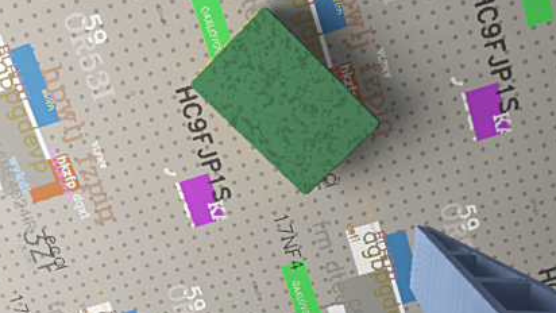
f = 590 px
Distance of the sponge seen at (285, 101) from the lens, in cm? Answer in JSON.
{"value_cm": 34}
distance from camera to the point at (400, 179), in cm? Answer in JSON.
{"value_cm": 40}
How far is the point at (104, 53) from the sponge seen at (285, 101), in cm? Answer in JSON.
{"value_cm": 12}
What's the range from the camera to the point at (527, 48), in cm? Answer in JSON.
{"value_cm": 38}
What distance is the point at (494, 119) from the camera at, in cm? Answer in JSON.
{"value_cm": 39}
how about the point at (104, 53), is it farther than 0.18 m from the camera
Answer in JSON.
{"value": true}
